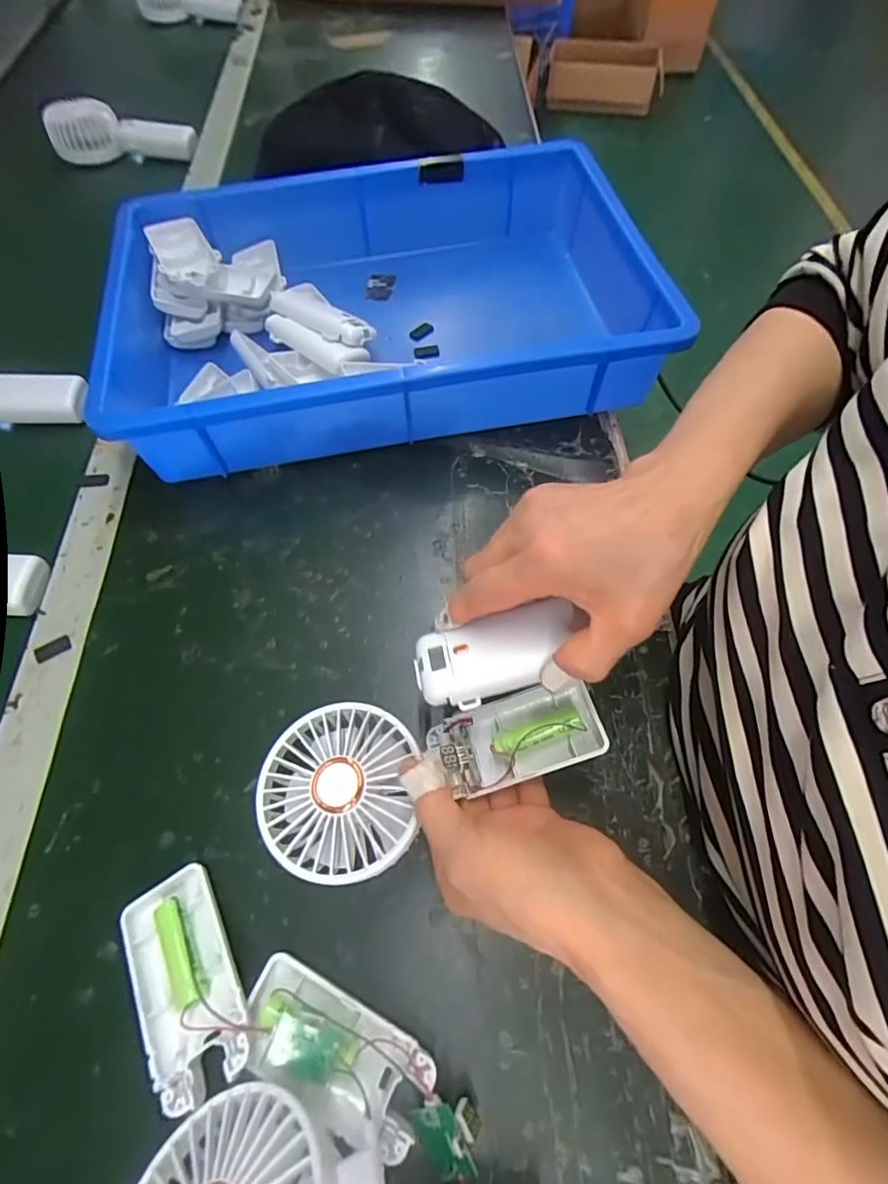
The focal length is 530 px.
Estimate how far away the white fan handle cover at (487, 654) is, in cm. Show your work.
Edge pixels: (414, 668), (583, 619)
Actual span ≈ 8.9 cm
Span in the image = √((583 − 414)² + (668 − 619)²) = 176 px
Distance from the camera = focal length × actual span / span in the image = 530 × 8.9 / 176 = 26.8 cm
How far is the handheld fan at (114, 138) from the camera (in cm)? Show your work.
Edge pixels: (45, 133), (196, 133)
Actual span ≈ 19.6 cm
Span in the image = 196 − 45 = 151 px
Distance from the camera = focal length × actual span / span in the image = 530 × 19.6 / 151 = 68.8 cm
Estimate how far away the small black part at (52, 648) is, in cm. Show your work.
Edge pixels: (34, 657), (71, 640)
Actual span ≈ 2.7 cm
Span in the image = √((71 − 34)² + (657 − 640)²) = 41 px
Distance from the camera = focal length × actual span / span in the image = 530 × 2.7 / 41 = 34.9 cm
